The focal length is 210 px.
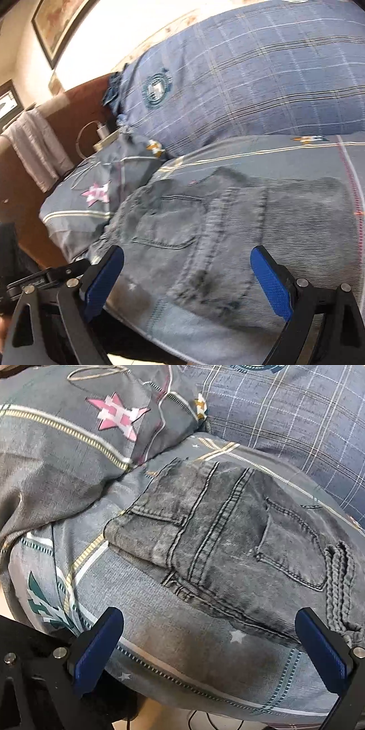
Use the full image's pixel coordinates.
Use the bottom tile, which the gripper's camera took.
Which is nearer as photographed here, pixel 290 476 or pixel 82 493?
pixel 82 493

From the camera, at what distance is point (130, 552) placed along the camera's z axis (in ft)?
0.613

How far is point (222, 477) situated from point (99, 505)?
144mm

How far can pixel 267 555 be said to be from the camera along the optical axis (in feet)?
0.618

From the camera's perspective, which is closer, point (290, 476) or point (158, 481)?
point (158, 481)

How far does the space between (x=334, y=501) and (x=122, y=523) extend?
50.7cm

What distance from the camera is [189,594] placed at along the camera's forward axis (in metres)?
0.176

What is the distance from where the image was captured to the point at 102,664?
8.8cm

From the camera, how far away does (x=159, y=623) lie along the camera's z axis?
167 millimetres

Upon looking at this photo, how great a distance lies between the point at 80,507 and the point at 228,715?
27.5 cm

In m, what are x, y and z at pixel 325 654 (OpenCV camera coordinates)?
(0.059, 0.047, 0.063)

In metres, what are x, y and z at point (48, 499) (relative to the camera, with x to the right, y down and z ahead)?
(-0.140, -0.048, 0.175)

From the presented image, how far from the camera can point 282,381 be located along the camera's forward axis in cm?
33.1

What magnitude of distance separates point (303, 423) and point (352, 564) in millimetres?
365

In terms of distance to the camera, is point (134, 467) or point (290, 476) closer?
point (134, 467)

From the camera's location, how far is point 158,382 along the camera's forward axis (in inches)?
12.25

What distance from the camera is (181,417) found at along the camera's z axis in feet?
1.140

